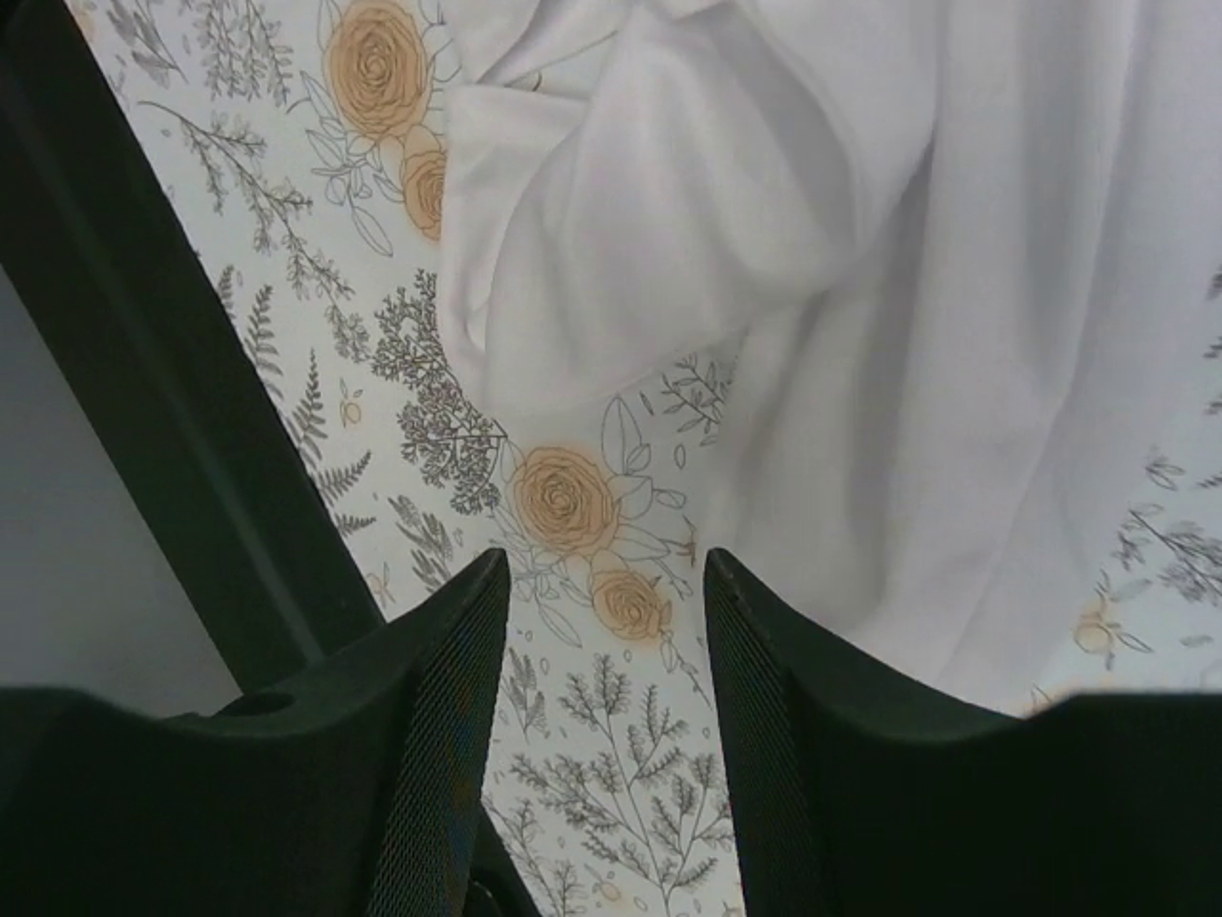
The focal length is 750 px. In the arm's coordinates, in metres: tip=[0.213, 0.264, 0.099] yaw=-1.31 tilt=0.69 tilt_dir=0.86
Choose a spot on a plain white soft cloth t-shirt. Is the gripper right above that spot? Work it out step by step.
Plain white soft cloth t-shirt: at (919, 291)
Where the gripper would land: (720, 456)
Error right in the image ~ 0.048 m
Error up in the image ~ 0.049 m
Image right, in the arm's axes = (cos(yaw), sin(yaw)) = (cos(-1.31), sin(-1.31)) = (0.258, -0.966)
Image up, in the arm's axes = (-sin(yaw), cos(yaw)) = (0.966, 0.258)
Move = error right * image right + error up * image up = 0.048 * (0.258, -0.966) + 0.049 * (0.966, 0.258) = (0.060, -0.034) m
Goal = tip + move = (0.213, 0.264) + (0.060, -0.034) = (0.273, 0.230) m
Distance to move = sqrt(0.060**2 + (-0.034)**2) = 0.069 m
Lined up (within 0.02 m)? 0.069 >= 0.02, so no
